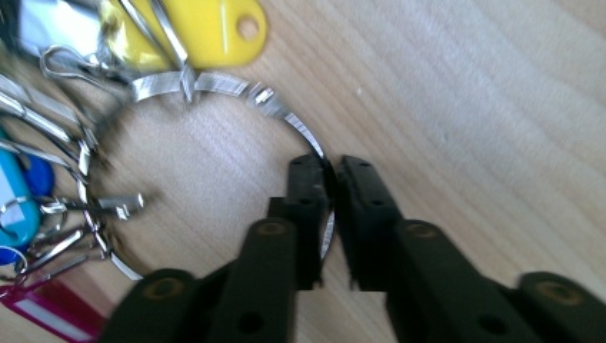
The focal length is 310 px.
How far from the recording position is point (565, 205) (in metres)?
0.109

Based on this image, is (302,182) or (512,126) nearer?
(302,182)

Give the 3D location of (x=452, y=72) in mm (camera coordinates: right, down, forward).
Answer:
(47, -32, 97)

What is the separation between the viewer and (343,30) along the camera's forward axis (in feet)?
0.310

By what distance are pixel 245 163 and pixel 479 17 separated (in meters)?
0.086

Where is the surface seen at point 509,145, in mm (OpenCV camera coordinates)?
(70, -9, 103)

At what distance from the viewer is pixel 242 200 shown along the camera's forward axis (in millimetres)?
110

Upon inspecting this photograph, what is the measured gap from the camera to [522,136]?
0.102 meters

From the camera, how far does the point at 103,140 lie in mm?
104

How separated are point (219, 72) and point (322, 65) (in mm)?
33

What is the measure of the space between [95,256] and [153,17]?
8.7 cm

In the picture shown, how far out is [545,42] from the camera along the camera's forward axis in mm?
94

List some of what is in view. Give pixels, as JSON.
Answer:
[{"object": "big metal key ring", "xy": [215, 87]}]

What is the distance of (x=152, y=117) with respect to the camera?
102 mm

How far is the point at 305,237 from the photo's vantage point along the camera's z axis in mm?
74

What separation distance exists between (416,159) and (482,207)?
3.1cm

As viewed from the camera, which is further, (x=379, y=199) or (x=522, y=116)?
(x=522, y=116)
